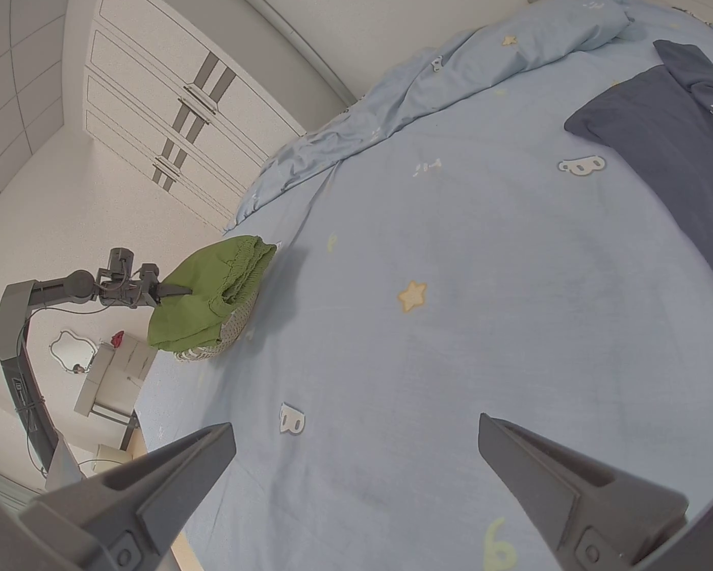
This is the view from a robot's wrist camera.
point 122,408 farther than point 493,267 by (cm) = 204.4
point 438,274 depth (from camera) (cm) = 27.0
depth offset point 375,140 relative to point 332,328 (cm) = 27.2
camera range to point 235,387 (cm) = 39.6
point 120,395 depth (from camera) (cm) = 230.1
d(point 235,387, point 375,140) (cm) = 61.3
